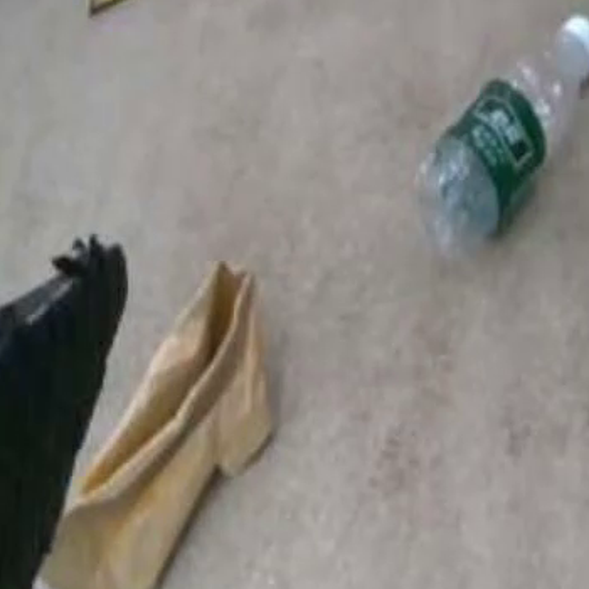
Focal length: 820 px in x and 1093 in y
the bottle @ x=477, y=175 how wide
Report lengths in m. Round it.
It's about 0.06 m across.
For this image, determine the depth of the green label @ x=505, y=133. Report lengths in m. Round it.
0.54 m from the camera.
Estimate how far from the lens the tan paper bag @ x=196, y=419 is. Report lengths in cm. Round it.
Its depth is about 52 cm.
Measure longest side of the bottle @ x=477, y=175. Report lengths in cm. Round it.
It comes to about 18 cm.
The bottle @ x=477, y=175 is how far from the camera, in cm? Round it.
Looks like 53 cm.
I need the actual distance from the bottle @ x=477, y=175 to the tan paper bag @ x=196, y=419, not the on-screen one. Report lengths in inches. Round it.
That's roughly 8 in.
